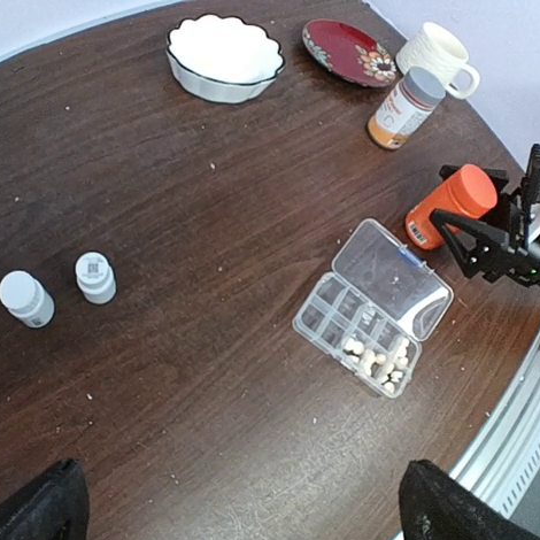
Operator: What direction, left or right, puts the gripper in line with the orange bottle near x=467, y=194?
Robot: right
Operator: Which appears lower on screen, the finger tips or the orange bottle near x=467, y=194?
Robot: the finger tips
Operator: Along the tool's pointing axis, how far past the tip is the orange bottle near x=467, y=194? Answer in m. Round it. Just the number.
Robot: 0.27
